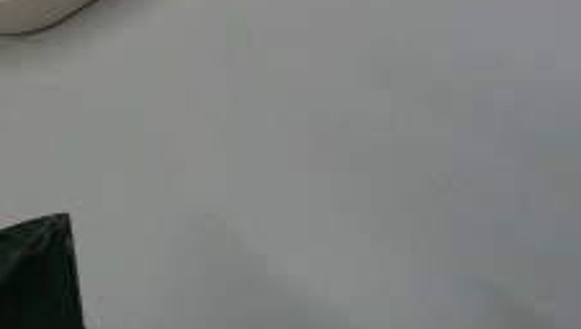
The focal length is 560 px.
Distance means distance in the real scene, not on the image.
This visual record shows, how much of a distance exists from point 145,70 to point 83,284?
0.224 ft

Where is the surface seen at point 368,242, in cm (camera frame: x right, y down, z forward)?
(1.8, 1.8, 12.6)

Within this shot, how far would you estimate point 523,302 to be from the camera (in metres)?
0.115

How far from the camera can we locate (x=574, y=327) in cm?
11.1

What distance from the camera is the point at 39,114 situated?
0.160 metres

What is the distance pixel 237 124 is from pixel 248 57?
0.083ft

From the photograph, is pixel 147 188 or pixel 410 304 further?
pixel 147 188

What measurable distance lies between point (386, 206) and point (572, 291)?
0.142 ft

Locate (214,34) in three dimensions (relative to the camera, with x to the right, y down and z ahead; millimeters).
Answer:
(-23, -40, 173)

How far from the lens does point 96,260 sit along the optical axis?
0.426ft

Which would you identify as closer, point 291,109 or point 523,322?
point 523,322

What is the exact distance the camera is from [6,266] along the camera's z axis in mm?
71

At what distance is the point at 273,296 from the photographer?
0.121 meters

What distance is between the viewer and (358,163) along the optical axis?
0.140 metres

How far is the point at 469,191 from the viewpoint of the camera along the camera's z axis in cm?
13.2

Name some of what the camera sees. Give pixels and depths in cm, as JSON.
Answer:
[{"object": "counter", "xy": [461, 78], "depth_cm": 15.4}]

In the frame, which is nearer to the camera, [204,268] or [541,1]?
[204,268]

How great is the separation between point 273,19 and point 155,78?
0.041m
